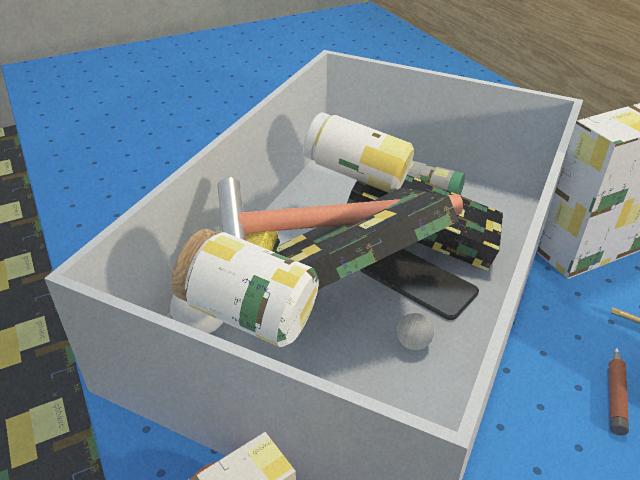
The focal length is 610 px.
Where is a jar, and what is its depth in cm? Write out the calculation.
Pixel: (245, 286)
Endpoints: (178, 255), (309, 313)
Span in pixels = √((309 − 178)² + (313 − 255)²) = 143 px
Real span ≈ 13.3 cm
Distance = focal length × real span ÷ span in pixels = 610 × 13.3 ÷ 143 = 56.7 cm
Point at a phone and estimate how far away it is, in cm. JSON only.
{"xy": [423, 283], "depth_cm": 78.9}
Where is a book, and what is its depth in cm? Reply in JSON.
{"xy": [371, 235], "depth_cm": 63.2}
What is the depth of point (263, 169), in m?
0.88
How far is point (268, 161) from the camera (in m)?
0.89
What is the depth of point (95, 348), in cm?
60.1
